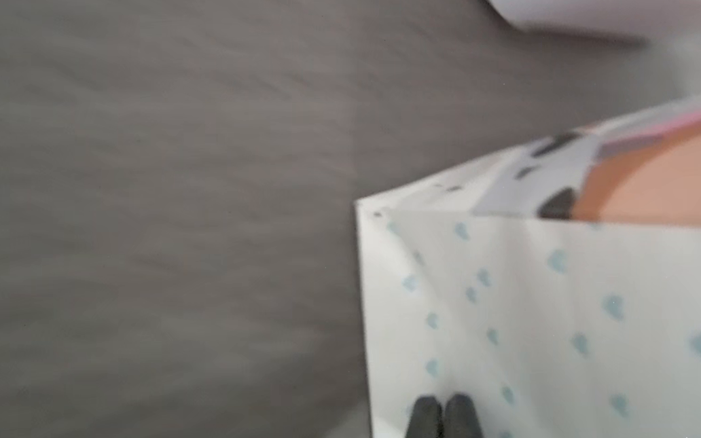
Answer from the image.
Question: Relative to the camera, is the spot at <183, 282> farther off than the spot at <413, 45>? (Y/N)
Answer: N

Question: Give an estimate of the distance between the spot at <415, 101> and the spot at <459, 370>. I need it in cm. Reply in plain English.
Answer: Taking depth into account, the spot at <415, 101> and the spot at <459, 370> are 6.1cm apart.

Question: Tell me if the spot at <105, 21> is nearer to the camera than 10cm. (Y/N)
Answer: Y

